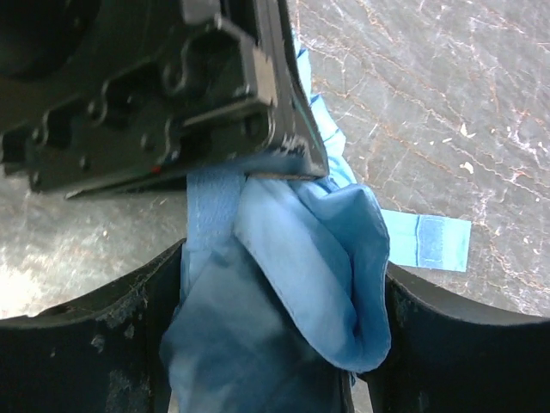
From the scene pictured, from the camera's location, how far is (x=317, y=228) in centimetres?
10.8

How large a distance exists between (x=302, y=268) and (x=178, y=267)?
0.162 ft

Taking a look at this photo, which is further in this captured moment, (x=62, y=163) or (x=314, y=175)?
(x=314, y=175)

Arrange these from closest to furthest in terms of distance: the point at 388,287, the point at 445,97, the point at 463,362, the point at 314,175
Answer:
the point at 463,362 < the point at 388,287 < the point at 314,175 < the point at 445,97

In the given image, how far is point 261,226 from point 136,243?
7.4 centimetres

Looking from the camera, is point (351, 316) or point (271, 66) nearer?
point (271, 66)

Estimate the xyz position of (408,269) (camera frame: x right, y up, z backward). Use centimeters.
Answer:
(7.7, -3.5, -19.0)

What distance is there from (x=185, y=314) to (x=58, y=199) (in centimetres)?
8.4

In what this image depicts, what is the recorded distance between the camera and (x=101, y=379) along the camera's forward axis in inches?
2.75

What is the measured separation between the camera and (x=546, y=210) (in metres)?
0.234

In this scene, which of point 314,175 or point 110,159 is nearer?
point 110,159

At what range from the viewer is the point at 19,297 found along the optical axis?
132 mm

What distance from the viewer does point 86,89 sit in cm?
6.3

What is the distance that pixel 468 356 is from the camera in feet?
0.194

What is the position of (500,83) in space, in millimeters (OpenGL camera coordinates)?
(163, 89, -239)

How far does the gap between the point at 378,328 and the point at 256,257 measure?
0.130ft

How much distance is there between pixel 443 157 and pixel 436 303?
16.1cm

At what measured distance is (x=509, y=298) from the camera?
21.1 cm

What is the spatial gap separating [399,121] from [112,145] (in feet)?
0.589

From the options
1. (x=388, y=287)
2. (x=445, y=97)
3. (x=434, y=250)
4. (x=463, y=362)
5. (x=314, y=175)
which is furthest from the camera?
(x=445, y=97)

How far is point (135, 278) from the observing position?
100 mm

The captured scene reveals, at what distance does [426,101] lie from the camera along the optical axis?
214mm

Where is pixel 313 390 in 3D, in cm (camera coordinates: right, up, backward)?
(1.2, -5.5, -10.1)
